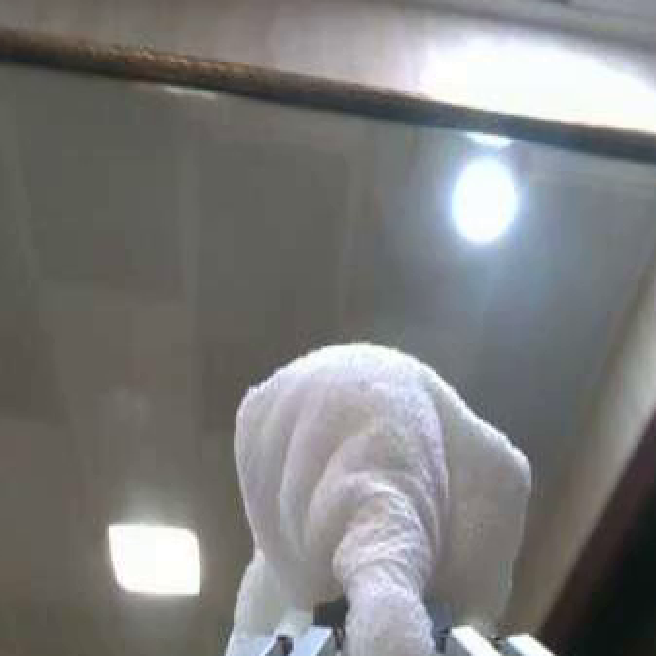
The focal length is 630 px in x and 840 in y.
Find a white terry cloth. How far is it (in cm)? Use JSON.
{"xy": [384, 497], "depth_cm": 19.4}
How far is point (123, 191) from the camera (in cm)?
103.1
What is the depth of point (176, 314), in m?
1.17
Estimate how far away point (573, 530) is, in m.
1.41
